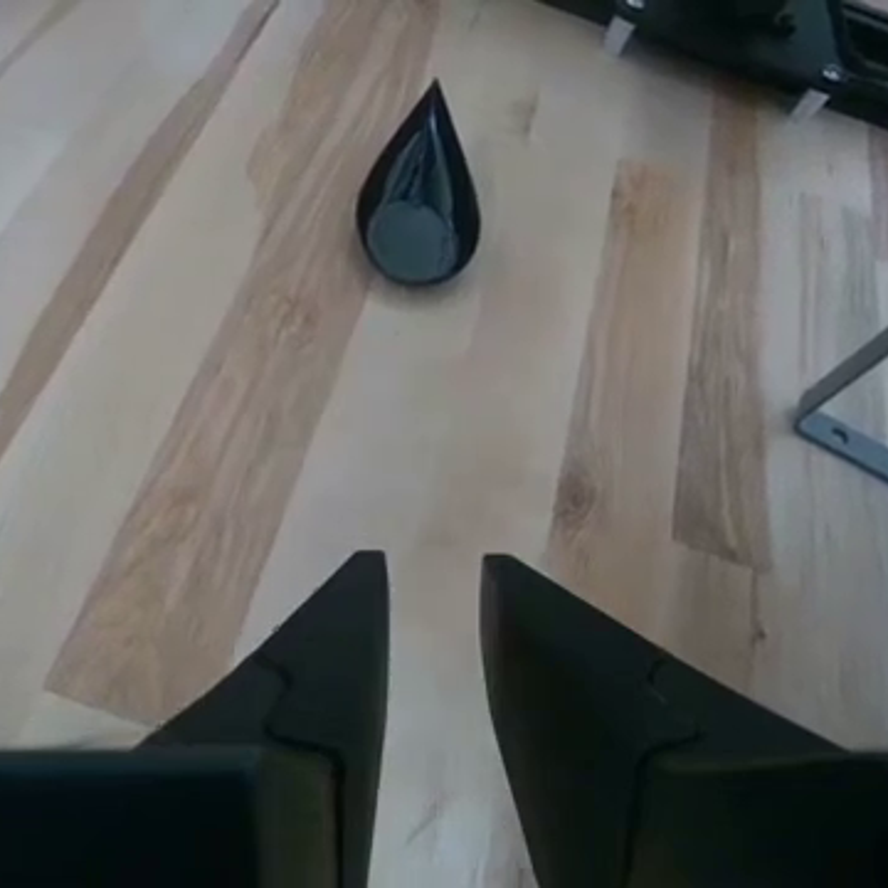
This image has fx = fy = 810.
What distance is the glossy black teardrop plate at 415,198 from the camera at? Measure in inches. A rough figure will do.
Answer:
13
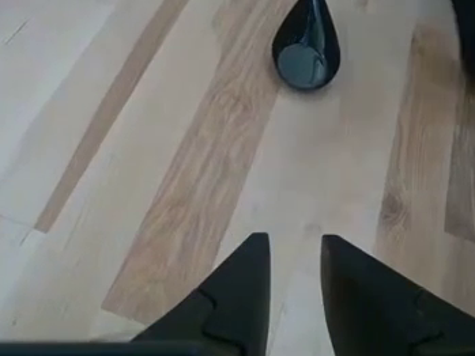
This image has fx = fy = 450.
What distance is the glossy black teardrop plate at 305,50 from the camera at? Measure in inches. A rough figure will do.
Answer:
13
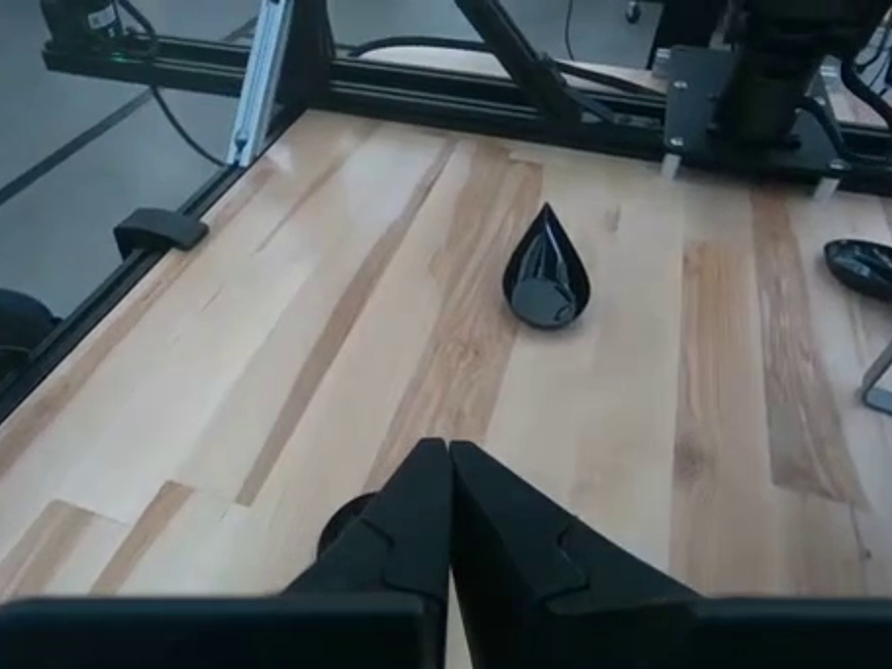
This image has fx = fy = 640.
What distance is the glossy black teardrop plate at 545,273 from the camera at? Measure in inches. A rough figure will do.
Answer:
15
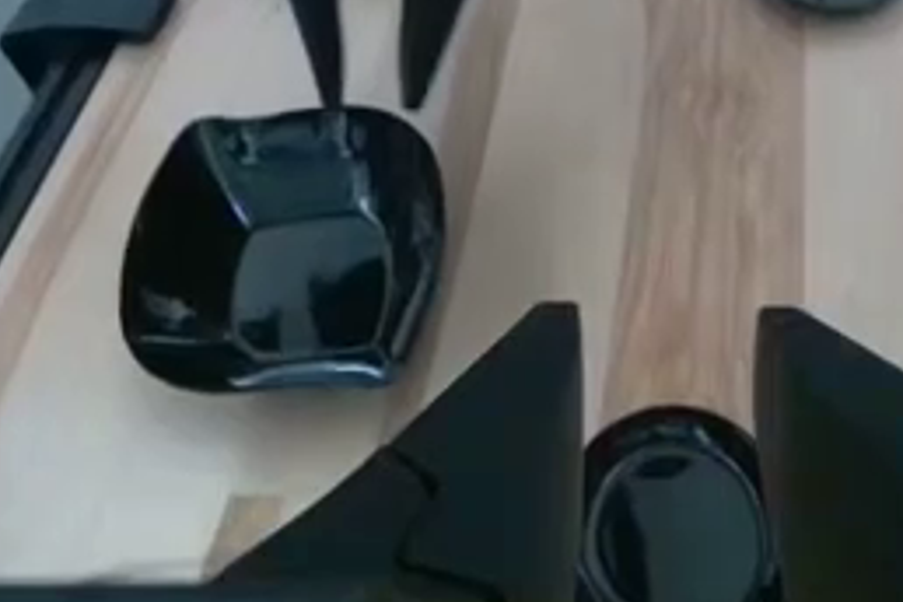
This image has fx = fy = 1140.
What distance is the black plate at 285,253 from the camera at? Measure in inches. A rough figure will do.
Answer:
12
